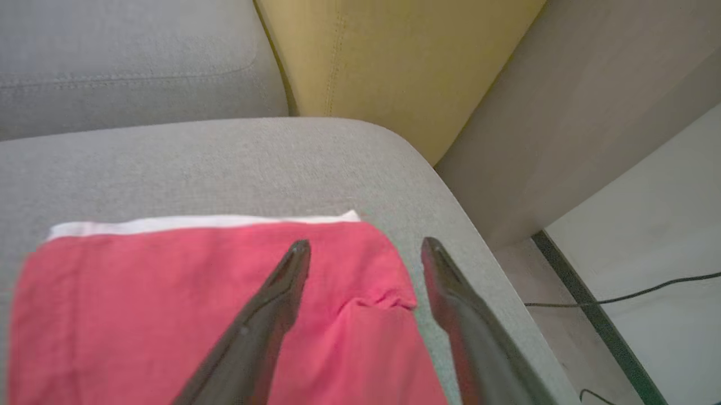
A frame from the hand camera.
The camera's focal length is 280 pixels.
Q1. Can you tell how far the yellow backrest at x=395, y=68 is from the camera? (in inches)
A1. 13.6 inches

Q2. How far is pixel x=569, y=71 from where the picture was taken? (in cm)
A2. 36.6 centimetres

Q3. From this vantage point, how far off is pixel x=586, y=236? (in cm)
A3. 66.1 centimetres

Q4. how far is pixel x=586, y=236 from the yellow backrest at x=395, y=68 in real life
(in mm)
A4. 637 millimetres

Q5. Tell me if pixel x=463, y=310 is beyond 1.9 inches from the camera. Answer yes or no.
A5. yes

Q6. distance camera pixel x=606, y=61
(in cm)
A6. 32.6 centimetres

